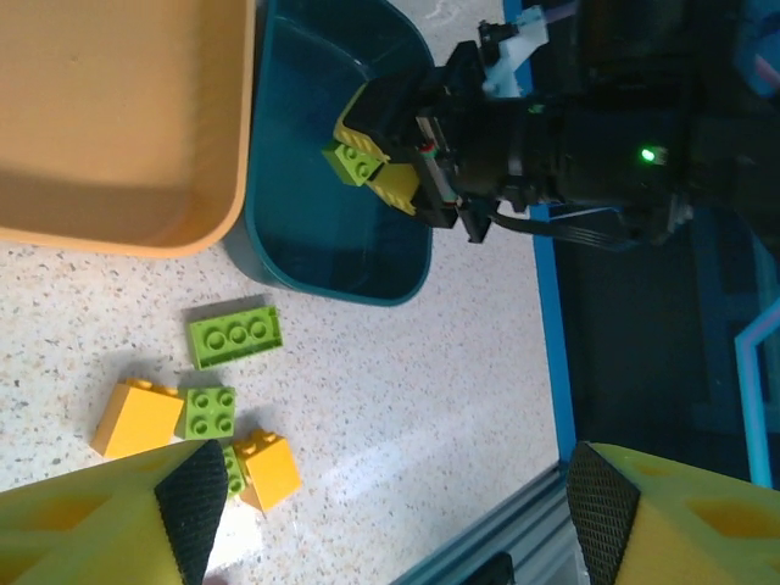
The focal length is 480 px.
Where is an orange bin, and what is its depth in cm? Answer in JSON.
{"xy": [126, 96], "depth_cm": 29.5}
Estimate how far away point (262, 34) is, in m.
0.301
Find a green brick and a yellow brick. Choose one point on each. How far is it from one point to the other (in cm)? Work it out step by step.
Green brick: at (221, 340), depth ≈ 32.0 cm
Yellow brick: at (141, 413), depth ≈ 26.3 cm
Gap across the image ≈ 4.3 cm
Depth gap = 32.0 - 26.3 = 5.7 cm
Total distance = sqrt(gap across the image^2 + depth gap^2) = sqrt(4.3^2 + 5.7^2) = 7.1 cm
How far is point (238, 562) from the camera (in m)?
0.326
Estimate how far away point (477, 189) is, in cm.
26.9
